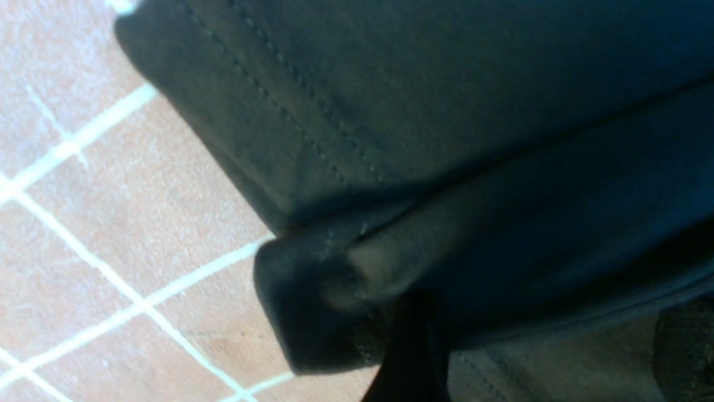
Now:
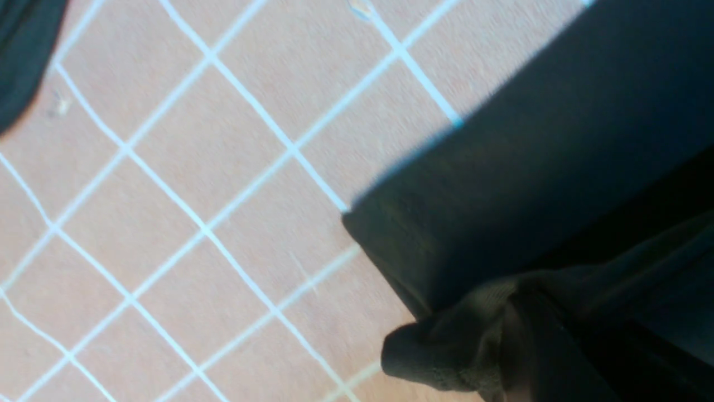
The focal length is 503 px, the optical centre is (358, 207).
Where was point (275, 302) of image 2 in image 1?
[10, 175]
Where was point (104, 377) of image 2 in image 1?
out of view
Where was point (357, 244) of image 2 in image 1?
[150, 83]
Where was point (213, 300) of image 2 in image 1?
out of view
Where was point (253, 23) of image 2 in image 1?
out of view
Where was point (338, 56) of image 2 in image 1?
out of view
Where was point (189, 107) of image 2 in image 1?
out of view
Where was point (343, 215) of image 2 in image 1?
[121, 19]
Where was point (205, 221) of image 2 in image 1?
out of view
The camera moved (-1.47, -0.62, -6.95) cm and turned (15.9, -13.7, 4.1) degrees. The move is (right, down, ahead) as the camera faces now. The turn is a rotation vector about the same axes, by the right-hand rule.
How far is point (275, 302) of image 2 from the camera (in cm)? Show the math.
In image 1: (10, 175)
Lens distortion: small
With the camera's turn undone = (10, 175) rotated by (-15.9, 13.7, -4.1) degrees = (163, 331)
Shift in x = 163 - 275 = -112 px
Pixels from centre = 163 - 358 = -195 px
Depth = (focal length * move right - pixels from centre * move ahead) / shift = (503 * (-1.47) - (-195) * (-6.95)) / (-112) = (-739.41 - 1355.25) / (-112) = -2094.66 / (-112) = 18.7 cm
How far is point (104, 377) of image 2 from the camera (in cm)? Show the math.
In image 1: out of view, so can't triangulate
Estimated depth: about 21.8 cm
